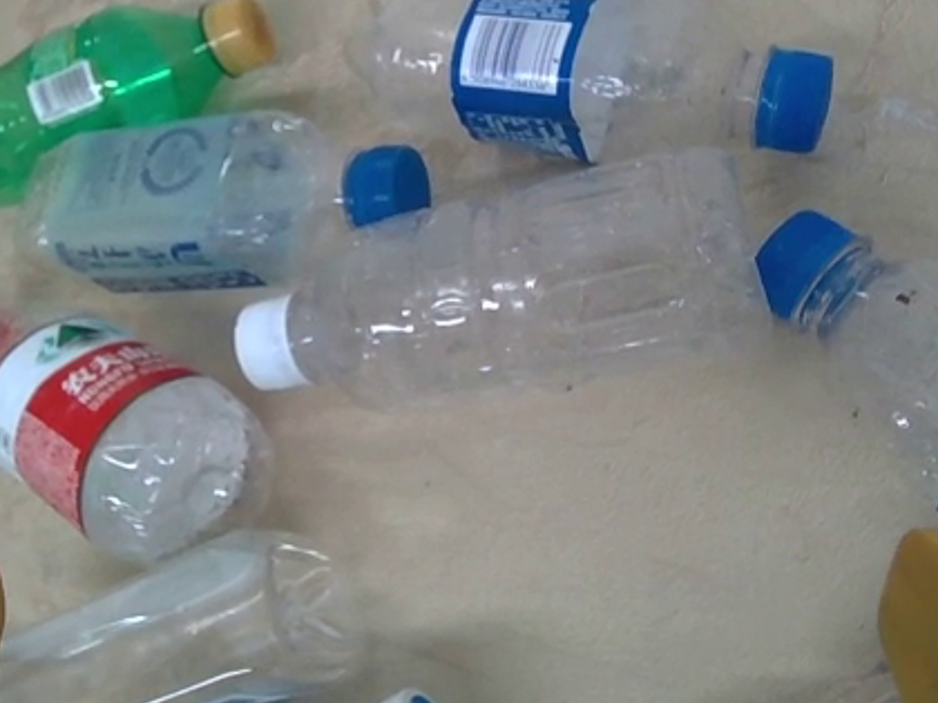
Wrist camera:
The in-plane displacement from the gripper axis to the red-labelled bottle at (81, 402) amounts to 11 centimetres to the left and 9 centimetres down.
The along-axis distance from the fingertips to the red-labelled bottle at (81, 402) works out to 15 centimetres.
